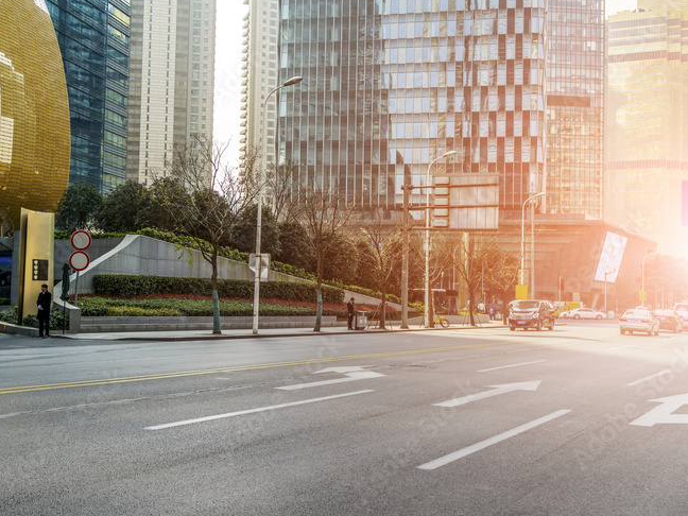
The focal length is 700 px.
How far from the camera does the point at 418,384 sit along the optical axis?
12563 mm

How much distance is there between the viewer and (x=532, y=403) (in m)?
10.7

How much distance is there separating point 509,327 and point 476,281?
62.4 feet

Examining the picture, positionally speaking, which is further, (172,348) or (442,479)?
(172,348)

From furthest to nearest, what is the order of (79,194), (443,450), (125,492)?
1. (79,194)
2. (443,450)
3. (125,492)

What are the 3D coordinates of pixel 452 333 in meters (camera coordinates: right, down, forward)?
(5.67, 3.96, 36.75)

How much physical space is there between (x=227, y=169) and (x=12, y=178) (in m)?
24.3

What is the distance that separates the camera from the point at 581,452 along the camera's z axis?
24.0 feet

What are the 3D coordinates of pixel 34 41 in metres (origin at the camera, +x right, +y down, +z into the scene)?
(-23.68, -16.52, 53.32)

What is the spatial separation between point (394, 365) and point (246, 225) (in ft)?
108

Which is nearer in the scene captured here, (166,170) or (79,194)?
(166,170)

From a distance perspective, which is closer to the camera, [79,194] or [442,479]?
[442,479]

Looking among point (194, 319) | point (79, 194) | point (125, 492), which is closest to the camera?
point (125, 492)

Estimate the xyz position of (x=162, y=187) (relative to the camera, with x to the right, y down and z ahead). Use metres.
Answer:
(-12.32, -4.80, 47.53)

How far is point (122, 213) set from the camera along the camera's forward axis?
50.5m

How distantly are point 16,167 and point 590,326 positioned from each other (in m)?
47.3

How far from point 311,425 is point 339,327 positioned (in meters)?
32.9

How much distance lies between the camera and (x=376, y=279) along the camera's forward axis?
62.6 m

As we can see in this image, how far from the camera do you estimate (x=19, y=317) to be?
26425 millimetres

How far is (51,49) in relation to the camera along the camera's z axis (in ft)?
182

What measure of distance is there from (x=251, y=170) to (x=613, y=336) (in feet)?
71.7

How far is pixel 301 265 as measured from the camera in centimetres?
5424

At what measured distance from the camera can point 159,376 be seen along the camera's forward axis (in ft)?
41.0
